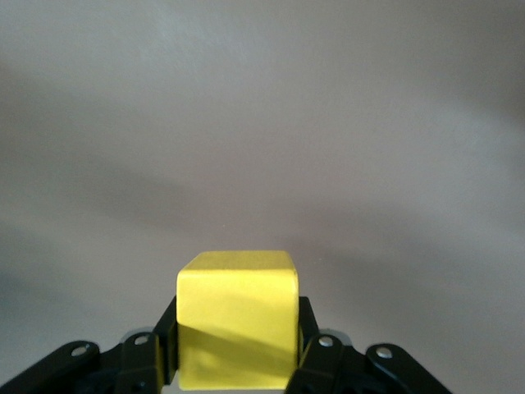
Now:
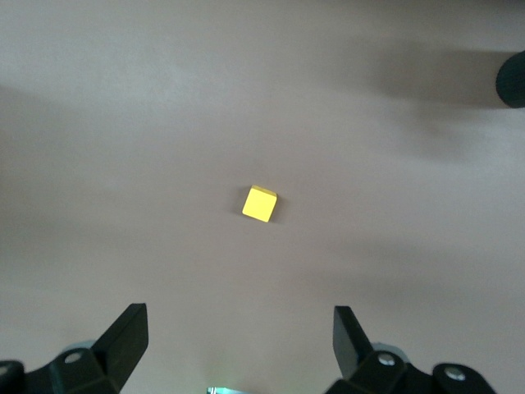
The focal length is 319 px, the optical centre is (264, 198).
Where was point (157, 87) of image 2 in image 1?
[126, 39]
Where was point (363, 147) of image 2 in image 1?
[465, 212]
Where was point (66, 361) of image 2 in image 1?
on the gripper
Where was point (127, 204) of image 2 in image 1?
[56, 226]
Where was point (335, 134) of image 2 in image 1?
[422, 181]
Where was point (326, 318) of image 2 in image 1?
out of view
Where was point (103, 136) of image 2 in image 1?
[26, 108]
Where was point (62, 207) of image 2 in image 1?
out of view
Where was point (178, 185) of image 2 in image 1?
[141, 212]
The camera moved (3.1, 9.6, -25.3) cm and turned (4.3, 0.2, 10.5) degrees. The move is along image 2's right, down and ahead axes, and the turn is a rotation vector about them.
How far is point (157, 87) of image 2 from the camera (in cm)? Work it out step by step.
In image 1: (126, 39)
Lens distortion: small
With the camera's turn undone = (126, 39) rotated by (-4.3, -0.2, -10.5) degrees = (105, 94)
Shift in x = 105 - 157 = -52 px
Pixels from centre = 105 - 264 = -159 px
Depth = (focal length · move right - pixels from centre · move ahead) / shift = (319 · 3.1 - (-159) · (-25.3)) / (-52) = (988.9 - 4022.7) / (-52) = -3033.8 / (-52) = 58.3 cm
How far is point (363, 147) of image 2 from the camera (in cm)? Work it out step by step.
In image 1: (465, 212)
Lens distortion: small
With the camera's turn undone = (465, 212) rotated by (-4.3, -0.2, -10.5) degrees = (465, 199)
Shift in x = 465 - 363 = 102 px
Pixels from centre = 465 - 264 = 201 px
Depth = (focal length · move right - pixels from centre · move ahead) / shift = (319 · 3.1 - 201 · (-25.3)) / 102 = (988.9 - (-5085.3)) / 102 = 6074.2 / 102 = 59.6 cm
